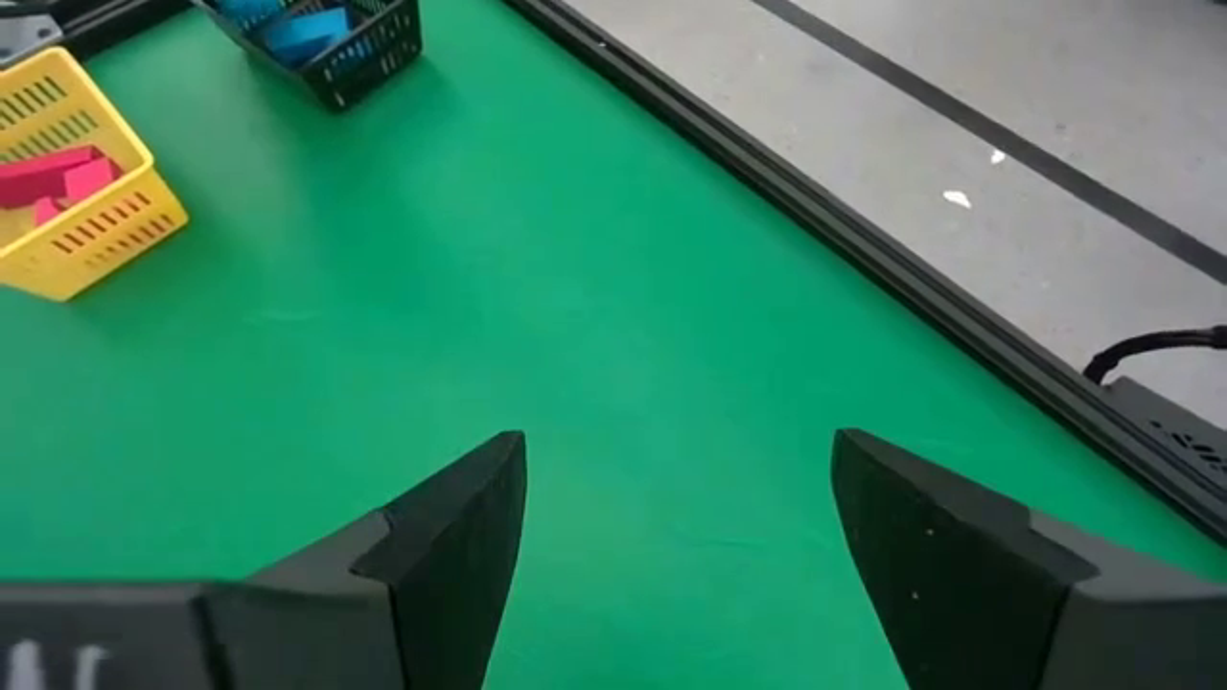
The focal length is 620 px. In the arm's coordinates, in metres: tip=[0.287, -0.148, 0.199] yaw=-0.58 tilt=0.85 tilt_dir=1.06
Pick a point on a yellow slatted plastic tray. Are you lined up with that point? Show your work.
Yellow slatted plastic tray: pixel (62, 255)
Going straight down, the gripper lands at: (675, 595)
Offset right in the image ≈ -0.347 m
Offset up in the image ≈ 0.180 m
Image right, in the arm's axes = (cos(yaw), sin(yaw)) = (cos(-0.58), sin(-0.58)) = (0.836, -0.548)
Image up, in the arm's axes = (-sin(yaw), cos(yaw)) = (0.548, 0.836)
Move = offset right × image right + offset up × image up = -0.347 × (0.836, -0.548) + 0.180 × (0.548, 0.836) = (-0.191, 0.341) m
Goal = tip + move = (0.287, -0.148) + (-0.191, 0.341) = (0.096, 0.193) m
Distance to move = √((-0.191)² + 0.341²) = 0.391 m
Lined up (within 0.02 m)? 0.391 ≥ 0.02, so no
